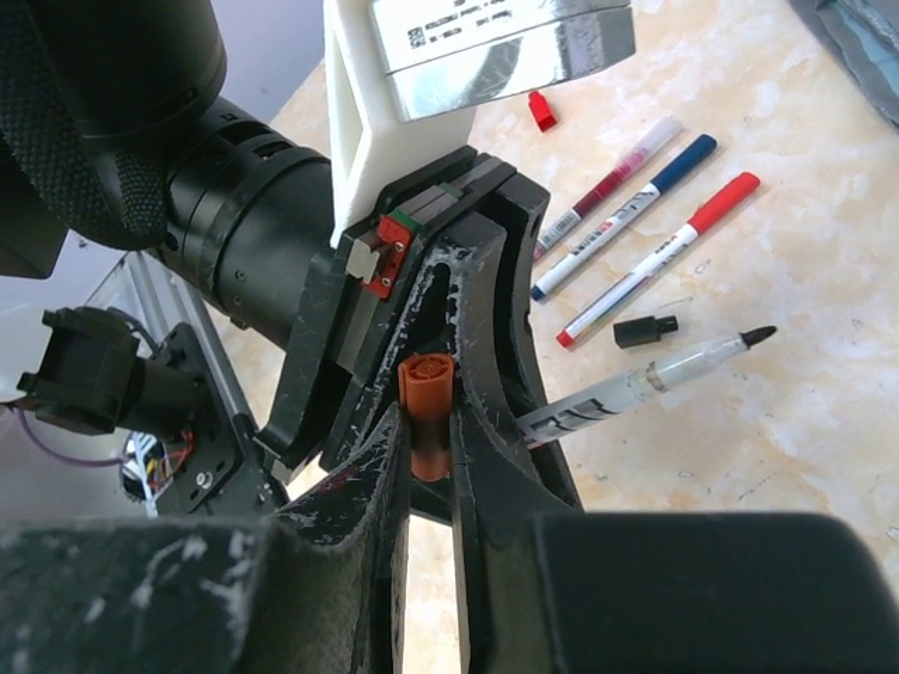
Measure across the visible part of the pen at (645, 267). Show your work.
Actual size ≈ 14.1 cm
Edge pixels: (558, 342), (754, 176)
Size in the image = √((754 − 558)² + (342 − 176)²) = 257 px
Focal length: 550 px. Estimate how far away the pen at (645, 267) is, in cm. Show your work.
Depth = focal length × actual size / size in the image = 550 × 14.1 / 257 = 30.2 cm
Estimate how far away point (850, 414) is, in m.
0.250
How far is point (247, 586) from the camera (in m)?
0.034
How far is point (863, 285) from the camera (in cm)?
26.4
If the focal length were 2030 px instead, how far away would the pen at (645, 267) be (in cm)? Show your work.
Depth = focal length × actual size / size in the image = 2030 × 14.1 / 257 = 111.4 cm
